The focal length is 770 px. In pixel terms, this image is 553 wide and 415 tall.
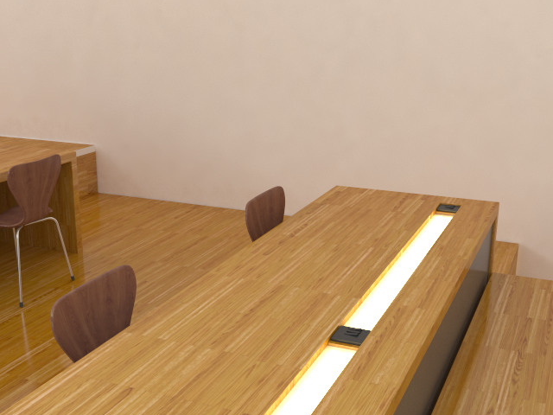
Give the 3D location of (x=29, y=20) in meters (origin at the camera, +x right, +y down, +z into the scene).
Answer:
(-1.86, -1.41, 5.83)

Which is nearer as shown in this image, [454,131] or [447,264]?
[447,264]

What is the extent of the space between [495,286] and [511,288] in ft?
0.21

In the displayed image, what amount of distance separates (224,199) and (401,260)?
2.99m

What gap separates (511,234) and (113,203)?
2.81 meters

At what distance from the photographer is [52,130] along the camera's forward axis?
5998 millimetres

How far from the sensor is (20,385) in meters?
2.98

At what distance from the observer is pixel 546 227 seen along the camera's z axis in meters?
4.73

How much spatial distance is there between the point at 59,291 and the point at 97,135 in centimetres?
216

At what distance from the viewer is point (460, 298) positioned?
266cm

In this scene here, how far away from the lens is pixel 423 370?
6.94ft

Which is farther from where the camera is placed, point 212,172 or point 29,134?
point 29,134

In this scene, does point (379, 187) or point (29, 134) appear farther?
point (29, 134)

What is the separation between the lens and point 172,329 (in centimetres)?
205

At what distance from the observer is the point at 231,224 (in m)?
5.15

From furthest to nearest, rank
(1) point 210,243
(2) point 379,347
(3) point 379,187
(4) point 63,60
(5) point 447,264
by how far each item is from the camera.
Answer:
(4) point 63,60
(3) point 379,187
(1) point 210,243
(5) point 447,264
(2) point 379,347

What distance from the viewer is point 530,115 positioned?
4607mm

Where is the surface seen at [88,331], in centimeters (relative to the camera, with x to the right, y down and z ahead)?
(-52, 35, 213)

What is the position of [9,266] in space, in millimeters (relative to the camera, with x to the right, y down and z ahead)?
(-1500, 334, 4304)

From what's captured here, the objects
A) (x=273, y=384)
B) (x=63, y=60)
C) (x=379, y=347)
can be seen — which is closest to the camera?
(x=273, y=384)

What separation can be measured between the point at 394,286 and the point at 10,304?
2.16m

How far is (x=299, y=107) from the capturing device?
203 inches

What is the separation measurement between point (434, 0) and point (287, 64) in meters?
1.04
